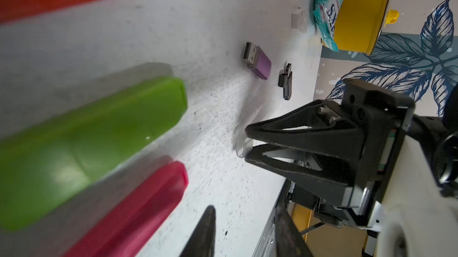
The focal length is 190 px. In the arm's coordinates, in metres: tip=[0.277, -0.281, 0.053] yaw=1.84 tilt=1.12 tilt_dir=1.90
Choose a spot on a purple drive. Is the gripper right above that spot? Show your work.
Purple drive: pixel (258, 62)
Going straight down, the gripper lands at: (188, 187)
Error right in the image ≈ 0.077 m
Error up in the image ≈ 0.054 m
Image right, in the arm's axes = (cos(yaw), sin(yaw)) = (cos(1.84), sin(1.84)) = (-0.266, 0.964)
Image up, in the arm's axes = (-sin(yaw), cos(yaw)) = (-0.964, -0.266)
Move = error right * image right + error up * image up = 0.077 * (-0.266, 0.964) + 0.054 * (-0.964, -0.266) = (-0.073, 0.060) m
Goal = tip + move = (0.277, -0.281) + (-0.073, 0.060) = (0.204, -0.221) m
Distance to move = sqrt((-0.073)^2 + 0.060^2) = 0.094 m
Lined up (within 0.02 m)? 0.094 >= 0.02, so no
